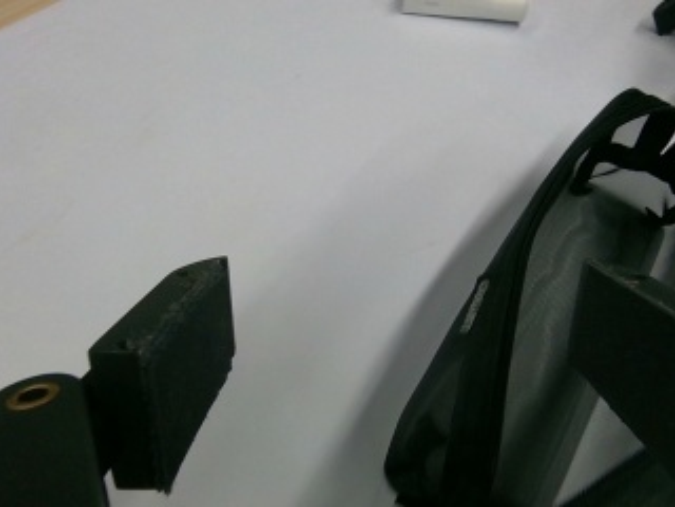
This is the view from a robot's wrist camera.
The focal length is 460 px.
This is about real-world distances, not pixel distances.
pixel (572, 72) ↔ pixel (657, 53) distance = 76 mm
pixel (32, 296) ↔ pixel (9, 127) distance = 114 mm
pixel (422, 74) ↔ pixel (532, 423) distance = 220 mm
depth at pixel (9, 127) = 265 mm
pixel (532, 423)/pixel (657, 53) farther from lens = pixel (657, 53)
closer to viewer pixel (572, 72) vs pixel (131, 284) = pixel (131, 284)
